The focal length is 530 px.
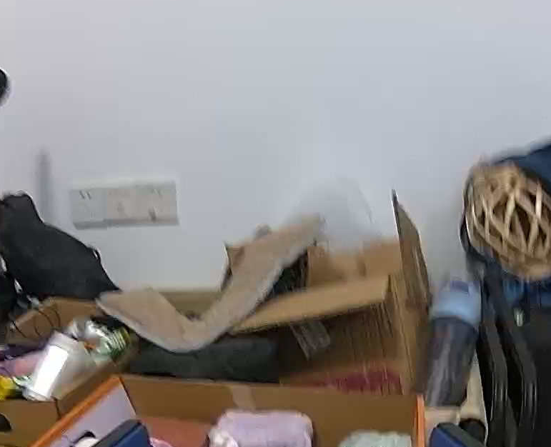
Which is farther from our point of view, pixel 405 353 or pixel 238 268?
pixel 238 268

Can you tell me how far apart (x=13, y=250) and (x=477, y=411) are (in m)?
0.823

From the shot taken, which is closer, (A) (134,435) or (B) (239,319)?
(A) (134,435)

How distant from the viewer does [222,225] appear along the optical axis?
1.086 metres

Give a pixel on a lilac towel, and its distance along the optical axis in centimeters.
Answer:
(266,433), 46.8 centimeters

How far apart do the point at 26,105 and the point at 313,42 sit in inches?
25.99

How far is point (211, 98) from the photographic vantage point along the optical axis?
1049 mm

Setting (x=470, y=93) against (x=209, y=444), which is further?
(x=470, y=93)

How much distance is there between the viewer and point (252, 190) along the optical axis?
1.063m

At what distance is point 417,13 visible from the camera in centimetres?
95.2

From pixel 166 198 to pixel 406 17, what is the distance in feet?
1.986

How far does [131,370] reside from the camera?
63.2 centimetres

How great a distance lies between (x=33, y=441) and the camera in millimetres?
511

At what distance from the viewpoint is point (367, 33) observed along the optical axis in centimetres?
97.5

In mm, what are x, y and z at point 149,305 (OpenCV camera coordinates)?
(-176, 112, 719)

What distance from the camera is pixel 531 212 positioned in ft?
2.624

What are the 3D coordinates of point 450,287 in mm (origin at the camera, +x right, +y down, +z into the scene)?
(231, 80, 673)

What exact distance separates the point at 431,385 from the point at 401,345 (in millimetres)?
69
